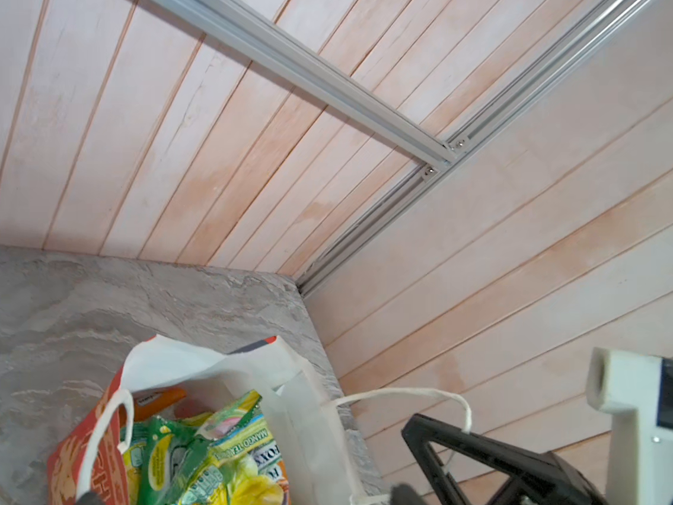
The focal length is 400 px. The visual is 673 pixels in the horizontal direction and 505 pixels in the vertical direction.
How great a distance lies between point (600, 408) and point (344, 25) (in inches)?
16.93

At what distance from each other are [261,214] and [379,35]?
0.981 feet

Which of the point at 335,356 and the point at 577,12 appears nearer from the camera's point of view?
the point at 577,12

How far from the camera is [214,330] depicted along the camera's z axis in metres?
0.63

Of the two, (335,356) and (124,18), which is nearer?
(124,18)

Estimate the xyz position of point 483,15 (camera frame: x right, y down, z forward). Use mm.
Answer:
(177, -283, 592)

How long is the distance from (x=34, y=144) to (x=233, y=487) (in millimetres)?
388

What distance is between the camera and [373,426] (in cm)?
82.7

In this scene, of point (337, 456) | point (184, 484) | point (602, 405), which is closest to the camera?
point (602, 405)

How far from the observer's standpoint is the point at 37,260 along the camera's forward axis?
461 mm

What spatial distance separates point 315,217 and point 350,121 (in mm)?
201

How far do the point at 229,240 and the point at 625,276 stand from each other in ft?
1.91

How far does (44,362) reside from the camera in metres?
0.40

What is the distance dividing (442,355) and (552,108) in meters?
0.41

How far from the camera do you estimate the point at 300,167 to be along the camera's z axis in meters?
0.65

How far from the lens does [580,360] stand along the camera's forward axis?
66.9 cm

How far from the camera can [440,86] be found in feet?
2.16

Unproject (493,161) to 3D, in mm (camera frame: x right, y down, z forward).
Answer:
(249, -139, 756)

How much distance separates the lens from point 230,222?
655 millimetres

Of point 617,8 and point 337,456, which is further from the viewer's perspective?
point 617,8

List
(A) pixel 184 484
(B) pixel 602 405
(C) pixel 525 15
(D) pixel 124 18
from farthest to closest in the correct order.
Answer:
1. (C) pixel 525 15
2. (D) pixel 124 18
3. (A) pixel 184 484
4. (B) pixel 602 405

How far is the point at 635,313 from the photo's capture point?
64.4 centimetres

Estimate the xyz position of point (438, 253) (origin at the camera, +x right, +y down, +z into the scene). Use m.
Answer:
(0.174, 0.006, 0.792)
